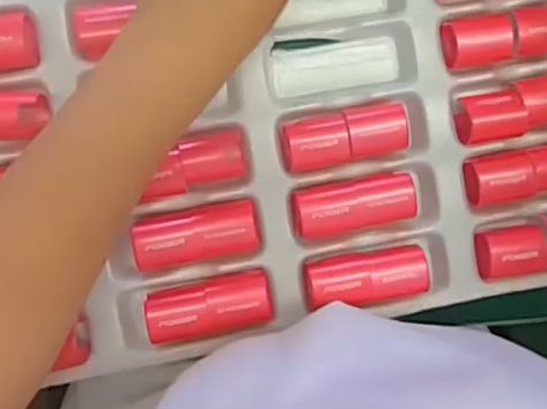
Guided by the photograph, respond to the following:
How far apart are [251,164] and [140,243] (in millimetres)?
80

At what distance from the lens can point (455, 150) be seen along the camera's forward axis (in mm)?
406

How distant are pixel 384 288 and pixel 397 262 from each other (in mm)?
18

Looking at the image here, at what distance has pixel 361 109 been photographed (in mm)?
393

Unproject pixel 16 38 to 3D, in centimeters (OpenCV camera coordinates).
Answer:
(-14.5, -9.4, 36.7)

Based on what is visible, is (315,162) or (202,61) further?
(315,162)

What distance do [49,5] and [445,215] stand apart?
272mm

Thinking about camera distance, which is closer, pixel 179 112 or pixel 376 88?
pixel 179 112

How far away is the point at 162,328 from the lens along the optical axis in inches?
15.28

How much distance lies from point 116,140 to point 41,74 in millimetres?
118

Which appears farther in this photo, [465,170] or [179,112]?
[465,170]

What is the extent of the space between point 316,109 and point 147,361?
181 millimetres

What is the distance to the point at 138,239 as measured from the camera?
1.268ft

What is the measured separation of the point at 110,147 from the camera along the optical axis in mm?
296

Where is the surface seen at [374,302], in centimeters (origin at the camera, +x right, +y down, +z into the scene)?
(5.9, 5.7, 39.3)

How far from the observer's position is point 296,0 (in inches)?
15.64

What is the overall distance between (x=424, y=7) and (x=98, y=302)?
0.874 ft

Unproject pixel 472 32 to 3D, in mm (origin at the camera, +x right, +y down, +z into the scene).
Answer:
(121, -104, 389)

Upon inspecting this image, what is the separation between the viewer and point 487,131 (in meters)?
0.394

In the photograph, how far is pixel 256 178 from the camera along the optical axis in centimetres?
39.9

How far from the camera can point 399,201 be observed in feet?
1.290
